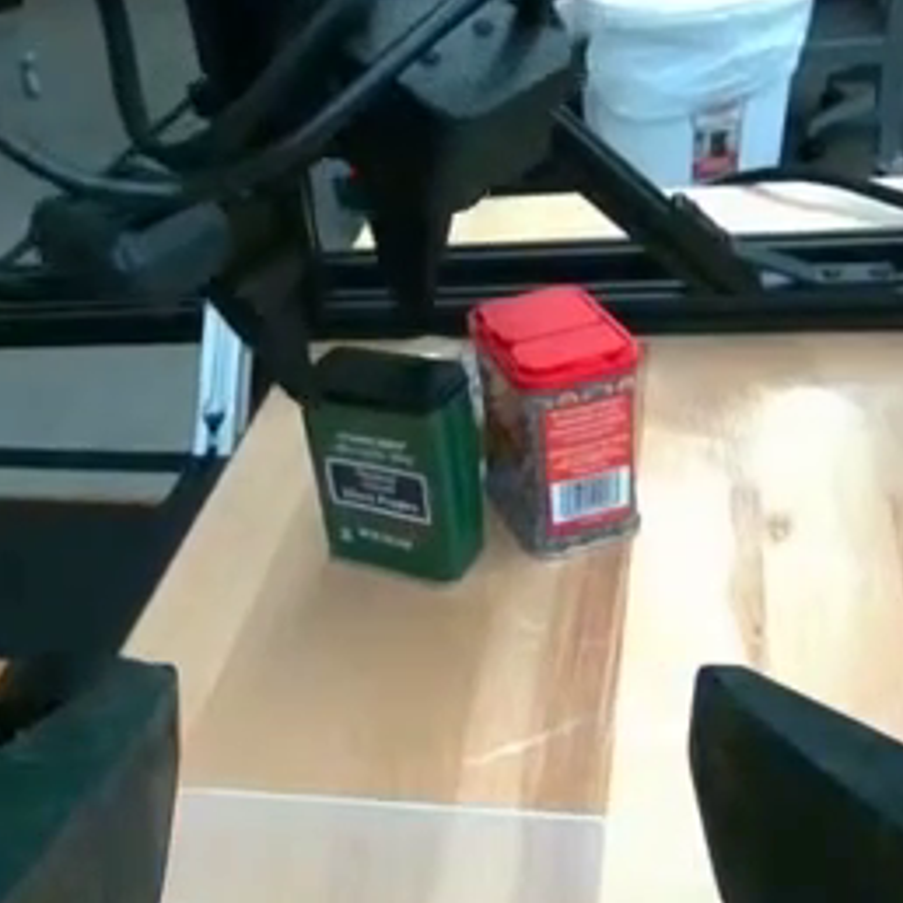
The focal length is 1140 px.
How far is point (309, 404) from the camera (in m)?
0.405
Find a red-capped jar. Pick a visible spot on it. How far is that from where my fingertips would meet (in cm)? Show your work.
Where the fingertips would meet: pixel (439, 704), depth ≈ 10.9 cm
Red-capped jar: pixel (558, 351), depth ≈ 39.7 cm
Ahead = object depth - fingertip depth = 39.7 - 10.9 = 28.8 cm
Right of the fingertips ≈ 6.9 cm
Down from the fingertips ≈ -7.4 cm
Straight-line distance = sqrt(ahead^2 + right^2 + down^2) = sqrt(28.8^2 + 6.9^2 + (-7.4)^2) = 30.5 cm
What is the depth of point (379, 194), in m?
0.374
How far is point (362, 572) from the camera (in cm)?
44.5
